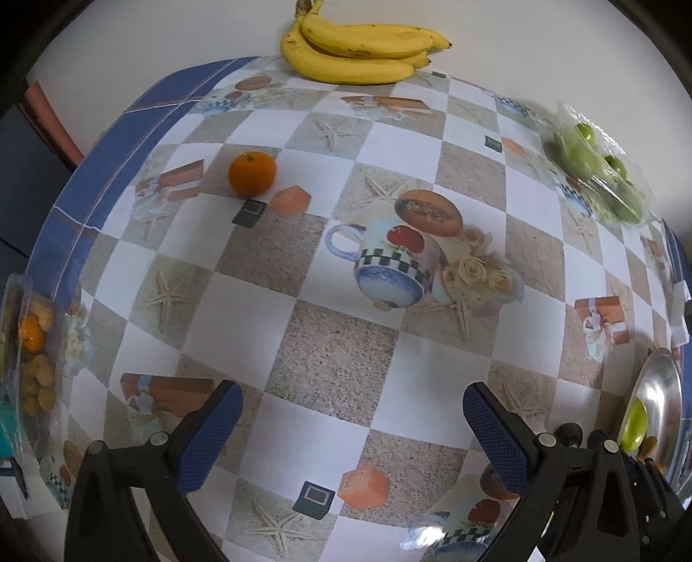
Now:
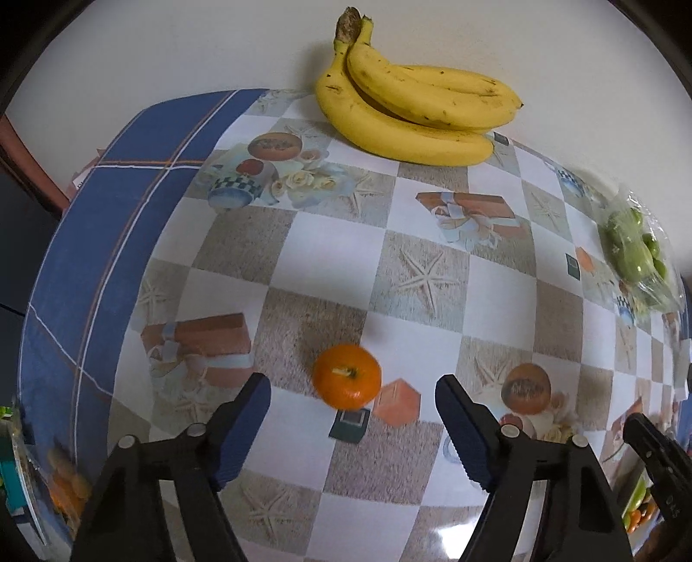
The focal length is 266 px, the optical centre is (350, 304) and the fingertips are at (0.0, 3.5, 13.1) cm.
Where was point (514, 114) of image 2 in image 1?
[433, 47]
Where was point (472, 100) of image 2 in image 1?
[388, 36]
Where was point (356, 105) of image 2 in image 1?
[304, 50]
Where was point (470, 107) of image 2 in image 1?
[385, 40]
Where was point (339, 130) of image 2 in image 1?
[294, 68]
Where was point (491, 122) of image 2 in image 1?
[406, 49]
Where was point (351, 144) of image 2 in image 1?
[304, 77]
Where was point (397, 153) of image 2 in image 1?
[333, 77]
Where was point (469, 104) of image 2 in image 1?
[385, 38]
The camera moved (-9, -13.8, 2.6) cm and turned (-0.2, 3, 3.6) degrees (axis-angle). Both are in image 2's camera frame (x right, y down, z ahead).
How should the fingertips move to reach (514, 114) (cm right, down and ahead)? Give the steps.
In image 1: (433, 47)
Lens distortion: too large to triangulate
Depth by eye ≈ 16.8 cm
Right of the camera ≈ 15.5 cm
Down from the camera ≈ -18.1 cm
From the fingertips = (right, down, depth) − fingertips = (15.5, -18.1, 16.8) − (0.0, 3.5, 13.1) = (15.5, -21.6, 3.7) cm
Between the fingers? no
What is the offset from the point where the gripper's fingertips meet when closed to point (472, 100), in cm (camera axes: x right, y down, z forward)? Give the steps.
In image 1: (388, 36)
Lens distortion: too large to triangulate
Depth by eye ≈ 16.1 cm
Right of the camera ≈ 10.5 cm
Down from the camera ≈ -17.6 cm
From the fingertips = (right, down, depth) − fingertips = (10.5, -17.6, 16.1) − (0.0, 3.5, 13.1) = (10.5, -21.1, 3.0) cm
Between the fingers? no
